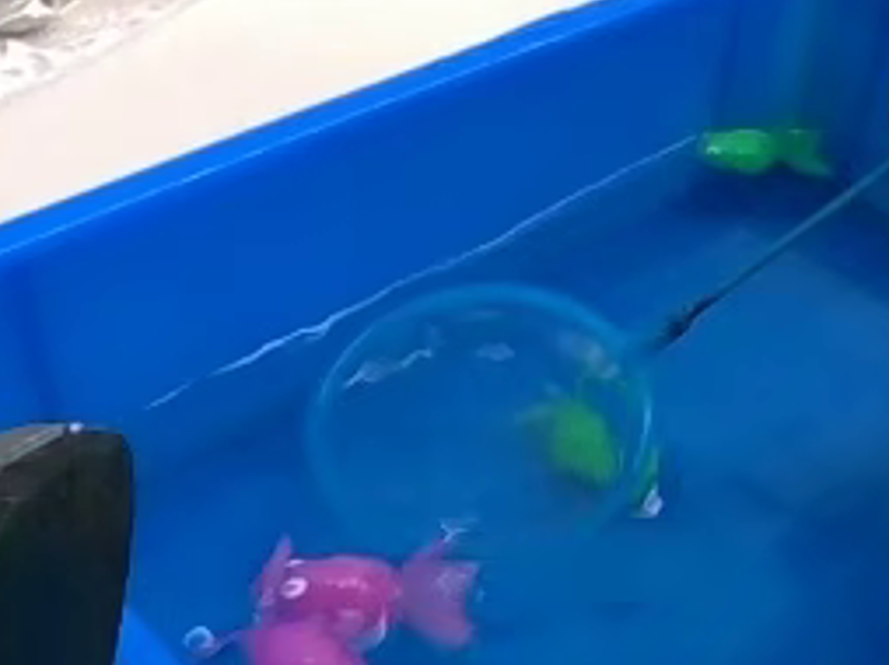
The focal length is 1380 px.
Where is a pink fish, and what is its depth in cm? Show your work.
Pixel: (355, 596)
Endpoints: (256, 590), (466, 599)
Size in the image = sqrt((466 - 256)^2 + (599 - 590)^2) = 210 px
True size ≈ 4.0 cm
Depth = focal length * true size / size in the image = 1380 * 4.0 / 210 = 26.3 cm
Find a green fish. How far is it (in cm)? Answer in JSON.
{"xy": [750, 152], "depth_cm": 38.5}
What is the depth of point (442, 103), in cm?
29.7
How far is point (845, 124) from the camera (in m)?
0.38
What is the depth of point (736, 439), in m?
0.31
